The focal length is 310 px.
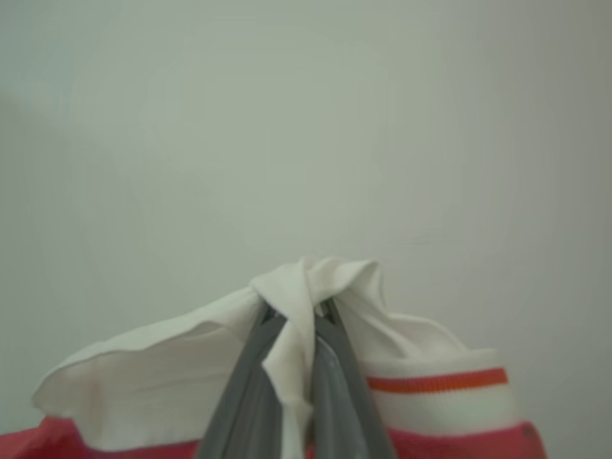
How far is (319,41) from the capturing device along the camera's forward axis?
432 millimetres

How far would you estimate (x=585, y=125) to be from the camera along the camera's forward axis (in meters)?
0.40

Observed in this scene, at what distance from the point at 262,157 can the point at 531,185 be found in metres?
0.36

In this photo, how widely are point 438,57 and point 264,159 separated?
275 mm

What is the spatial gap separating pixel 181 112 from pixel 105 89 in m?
0.13

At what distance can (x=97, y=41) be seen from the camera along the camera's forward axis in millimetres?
463

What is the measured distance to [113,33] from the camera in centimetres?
46.2

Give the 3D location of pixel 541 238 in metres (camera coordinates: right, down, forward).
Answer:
(0.307, 0.011, 0.404)

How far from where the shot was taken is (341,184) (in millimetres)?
443

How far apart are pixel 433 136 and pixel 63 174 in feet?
1.81

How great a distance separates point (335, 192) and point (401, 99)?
154 millimetres

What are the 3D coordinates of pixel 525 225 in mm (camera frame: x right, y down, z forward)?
(287, -5, 406)

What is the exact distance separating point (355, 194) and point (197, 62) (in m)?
0.30

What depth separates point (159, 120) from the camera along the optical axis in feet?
1.51

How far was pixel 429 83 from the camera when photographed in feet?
1.38

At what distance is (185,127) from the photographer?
17.89 inches

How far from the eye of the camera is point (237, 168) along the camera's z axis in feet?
1.49

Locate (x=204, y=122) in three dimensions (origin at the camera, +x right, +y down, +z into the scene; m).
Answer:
(-0.145, -0.154, 0.451)
